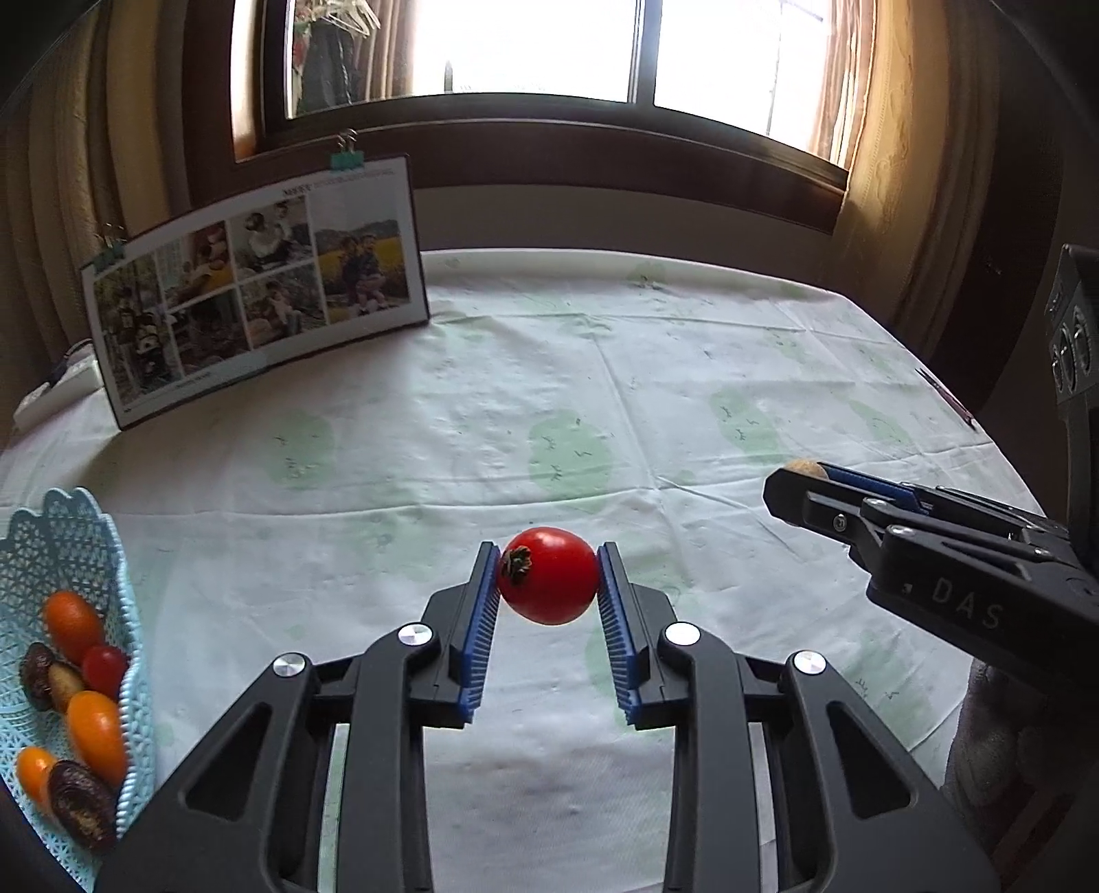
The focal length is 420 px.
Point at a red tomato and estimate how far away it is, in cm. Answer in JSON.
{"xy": [547, 578], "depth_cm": 10.6}
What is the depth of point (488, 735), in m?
0.121
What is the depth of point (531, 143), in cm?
53.6
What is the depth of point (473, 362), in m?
0.282
